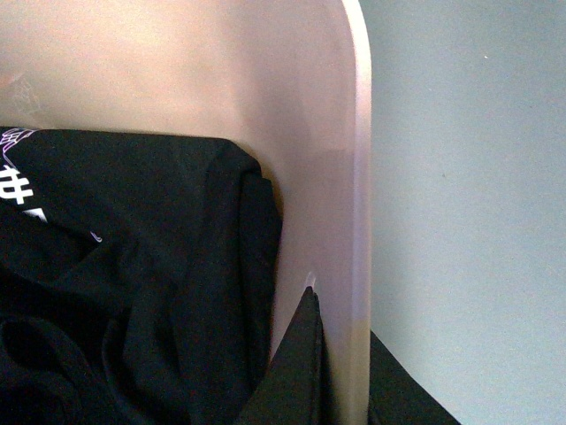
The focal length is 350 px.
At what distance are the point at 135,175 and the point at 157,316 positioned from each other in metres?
0.08

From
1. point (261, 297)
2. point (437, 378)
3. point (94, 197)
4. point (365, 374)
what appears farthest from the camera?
point (437, 378)

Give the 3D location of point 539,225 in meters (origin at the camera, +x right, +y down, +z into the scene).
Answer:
(0.266, 0.009, 0.361)

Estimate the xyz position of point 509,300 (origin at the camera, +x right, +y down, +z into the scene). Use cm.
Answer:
(22.4, 8.3, 34.5)

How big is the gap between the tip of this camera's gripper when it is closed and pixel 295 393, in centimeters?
3.9

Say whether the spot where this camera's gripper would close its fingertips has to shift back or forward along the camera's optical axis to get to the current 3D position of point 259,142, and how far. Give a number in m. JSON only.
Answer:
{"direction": "forward", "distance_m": 0.088}

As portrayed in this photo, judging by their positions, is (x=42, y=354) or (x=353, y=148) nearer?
(x=353, y=148)

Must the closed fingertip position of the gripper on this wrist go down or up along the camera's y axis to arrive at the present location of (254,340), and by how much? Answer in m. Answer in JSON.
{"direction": "down", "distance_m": 0.037}

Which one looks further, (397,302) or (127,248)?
(397,302)

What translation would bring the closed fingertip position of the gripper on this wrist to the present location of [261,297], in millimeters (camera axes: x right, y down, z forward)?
(-19, 17, 75)

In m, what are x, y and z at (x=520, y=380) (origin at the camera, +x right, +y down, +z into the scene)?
(0.225, 0.155, 0.330)

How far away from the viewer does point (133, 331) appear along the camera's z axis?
196 mm

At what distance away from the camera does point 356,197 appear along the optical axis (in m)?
0.07

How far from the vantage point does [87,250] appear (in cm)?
22.9

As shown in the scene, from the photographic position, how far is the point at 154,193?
0.690 feet

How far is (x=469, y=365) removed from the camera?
12.98 inches

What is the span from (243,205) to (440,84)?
11.85 inches

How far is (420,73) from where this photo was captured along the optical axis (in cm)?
37.9

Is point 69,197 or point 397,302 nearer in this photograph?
point 69,197

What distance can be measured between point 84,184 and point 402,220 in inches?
10.92

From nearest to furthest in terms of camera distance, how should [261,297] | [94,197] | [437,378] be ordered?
[261,297] < [94,197] < [437,378]

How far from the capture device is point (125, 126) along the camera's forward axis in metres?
0.21

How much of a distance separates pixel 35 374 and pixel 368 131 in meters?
0.23

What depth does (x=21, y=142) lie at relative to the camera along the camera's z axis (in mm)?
212

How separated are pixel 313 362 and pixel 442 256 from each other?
1.040ft

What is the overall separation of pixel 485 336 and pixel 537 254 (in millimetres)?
102

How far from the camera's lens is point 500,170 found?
0.37m
